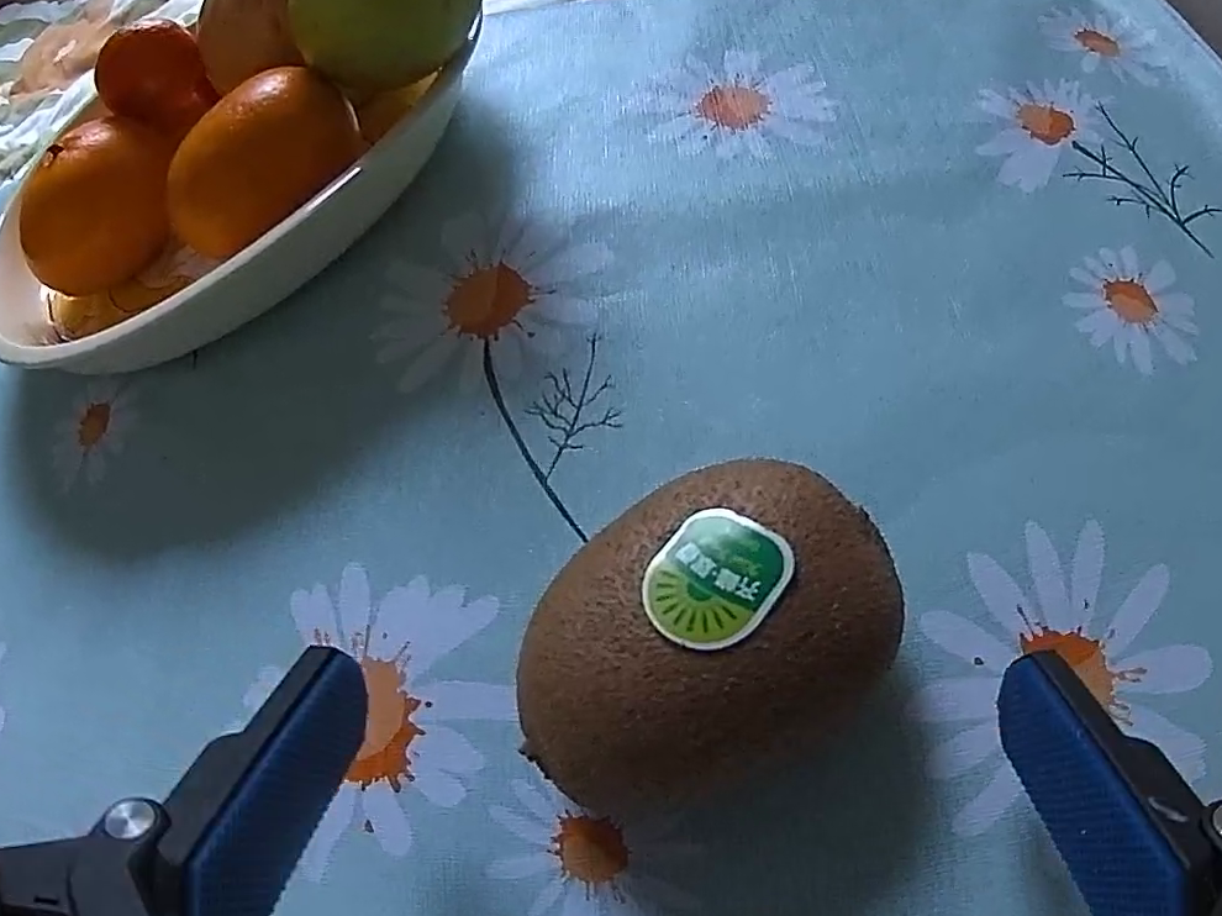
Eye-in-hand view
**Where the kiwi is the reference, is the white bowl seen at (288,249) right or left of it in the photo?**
Left.

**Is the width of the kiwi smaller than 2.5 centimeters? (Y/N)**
N.

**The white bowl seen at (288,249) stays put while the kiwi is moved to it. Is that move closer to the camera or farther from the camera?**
Farther.

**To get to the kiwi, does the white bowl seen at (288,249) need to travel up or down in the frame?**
Down.

